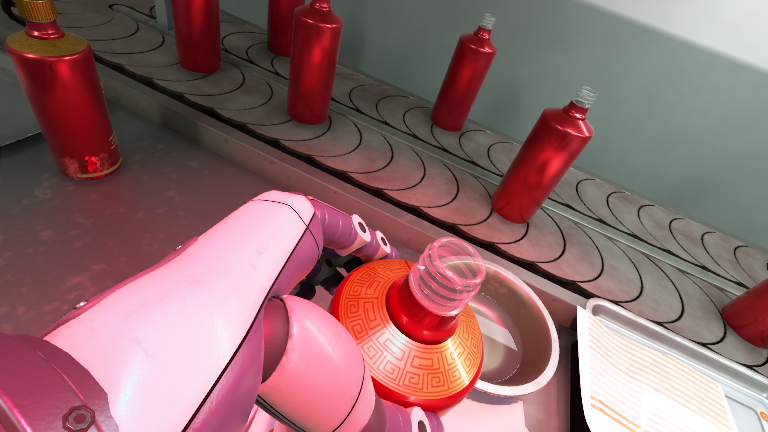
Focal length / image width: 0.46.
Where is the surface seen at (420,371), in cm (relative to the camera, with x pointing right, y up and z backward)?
(1.6, -6.7, -16.0)

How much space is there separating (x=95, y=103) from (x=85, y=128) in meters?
0.038

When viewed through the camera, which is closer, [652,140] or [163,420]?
[163,420]

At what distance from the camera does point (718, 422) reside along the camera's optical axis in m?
0.475

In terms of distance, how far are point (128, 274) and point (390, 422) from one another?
47.8 cm

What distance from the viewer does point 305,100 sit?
2.238 ft

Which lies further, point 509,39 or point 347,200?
point 509,39

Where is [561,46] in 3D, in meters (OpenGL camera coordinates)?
(0.462, 0.441, -0.961)

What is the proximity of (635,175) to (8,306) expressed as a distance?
4.399 ft

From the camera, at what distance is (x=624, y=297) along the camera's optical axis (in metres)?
0.597

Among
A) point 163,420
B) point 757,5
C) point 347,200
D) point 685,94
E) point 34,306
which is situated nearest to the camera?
point 163,420

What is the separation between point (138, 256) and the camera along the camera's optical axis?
492 millimetres

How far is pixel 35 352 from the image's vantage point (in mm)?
57

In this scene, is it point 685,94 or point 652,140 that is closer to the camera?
point 685,94

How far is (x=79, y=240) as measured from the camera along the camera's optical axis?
48.7cm

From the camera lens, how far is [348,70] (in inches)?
37.45

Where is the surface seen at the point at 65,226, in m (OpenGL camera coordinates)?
(-0.428, -0.014, -0.496)

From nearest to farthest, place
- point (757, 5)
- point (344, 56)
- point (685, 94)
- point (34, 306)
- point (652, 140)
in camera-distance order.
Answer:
point (34, 306), point (757, 5), point (685, 94), point (652, 140), point (344, 56)

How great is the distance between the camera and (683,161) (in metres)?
1.004

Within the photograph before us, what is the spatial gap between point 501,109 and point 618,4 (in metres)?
0.359

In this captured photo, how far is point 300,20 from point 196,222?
1.181 feet

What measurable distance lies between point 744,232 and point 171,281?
1440 mm

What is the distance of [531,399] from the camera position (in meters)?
0.489
